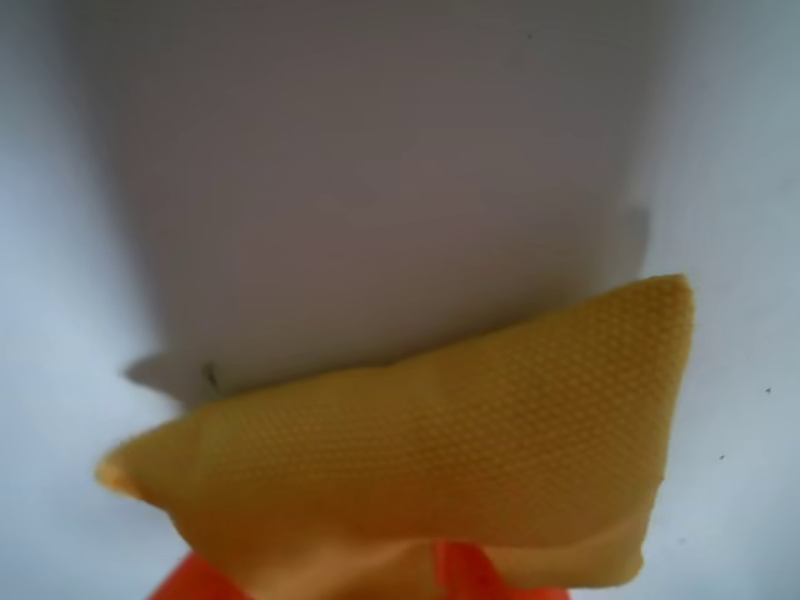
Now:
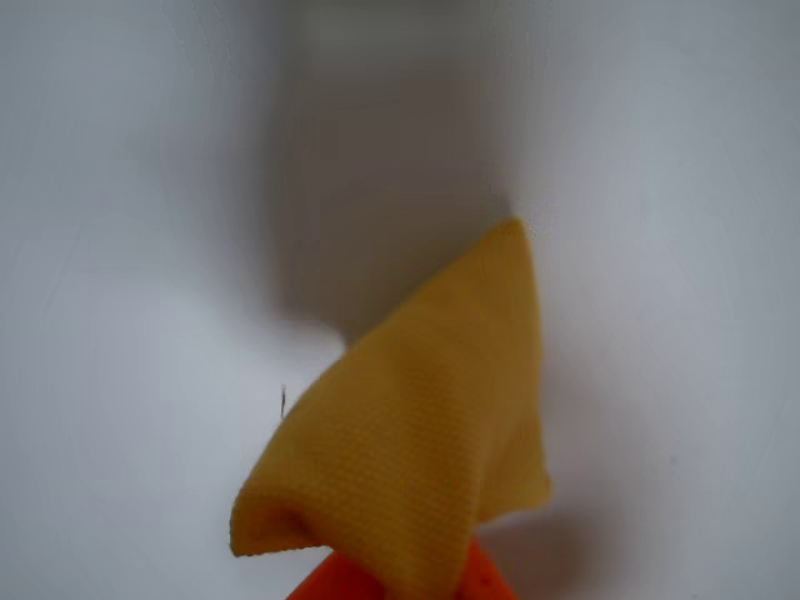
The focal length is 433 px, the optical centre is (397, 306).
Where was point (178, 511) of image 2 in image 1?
out of view
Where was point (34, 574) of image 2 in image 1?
out of view
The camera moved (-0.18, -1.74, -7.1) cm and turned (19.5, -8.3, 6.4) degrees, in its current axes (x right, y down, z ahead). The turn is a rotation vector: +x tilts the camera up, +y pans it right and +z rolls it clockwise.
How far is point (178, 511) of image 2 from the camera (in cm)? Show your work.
Same point in image 1: out of view, so can't triangulate
Depth ≈ 12.9 cm
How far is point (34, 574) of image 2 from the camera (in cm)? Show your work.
Same point in image 1: out of view, so can't triangulate
Depth ≈ 14.1 cm
